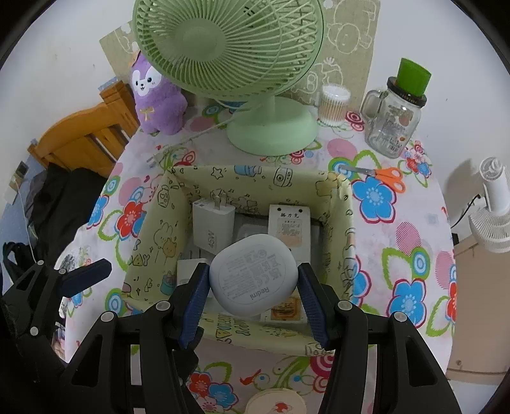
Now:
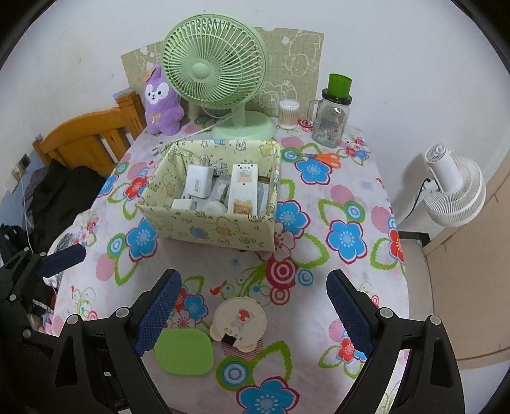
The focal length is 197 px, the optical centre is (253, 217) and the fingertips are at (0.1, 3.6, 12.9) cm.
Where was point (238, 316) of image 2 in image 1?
[274, 408]
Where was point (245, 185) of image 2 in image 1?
[292, 251]
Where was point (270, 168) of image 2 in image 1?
[327, 212]
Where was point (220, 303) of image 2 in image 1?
[253, 395]
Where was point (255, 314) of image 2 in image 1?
[294, 406]
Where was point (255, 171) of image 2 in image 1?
[305, 220]
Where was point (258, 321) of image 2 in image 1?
[297, 411]
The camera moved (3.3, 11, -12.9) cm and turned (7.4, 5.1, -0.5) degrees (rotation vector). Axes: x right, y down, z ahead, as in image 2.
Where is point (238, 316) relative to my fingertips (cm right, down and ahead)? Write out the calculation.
Same point in image 1: (274, 408)
Lens distortion: too large to triangulate
Depth ~ 25.0 cm
Right of the camera ~ -2.2 cm
Down from the camera ~ 13.8 cm
Offset = (right, down, depth) - fingertips = (-2.2, 13.8, 25.0) - (0.1, 3.6, 12.9) = (-2.3, 10.2, 12.1) cm
If I closed now, would that point be between the fingertips? no
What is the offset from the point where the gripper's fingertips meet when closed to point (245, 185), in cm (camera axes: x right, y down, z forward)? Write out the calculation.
Same point in image 1: (292, 251)
Lens distortion: small
Corrected for the turn = (292, 251) rotated by (-7.4, -5.1, 0.5) degrees = (275, 278)
Parallax in y = 278 - 185 = 93 px
Pixels from centre = 278 - 217 = 61 px
Depth = (focal length * move down - pixels from centre * move ahead) / parallax = (197 * 11 - 61 * (-12.9)) / 93 = (2167 - (-786.9)) / 93 = 2953.9 / 93 = 31.8 cm
Right of the camera = (x - centre x) * depth / focal length = (245 - 253) * 31.8 / 197 = -1.3 cm
Down from the camera = (y - centre y) * depth / focal length = (185 - 217) * 31.8 / 197 = -5.2 cm
Offset = (right, down, depth) - fingertips = (-1.3, -5.2, 31.8) - (0.1, 3.6, 12.9) = (-1.4, -8.8, 18.9) cm
If I closed now, would that point be between the fingertips? no
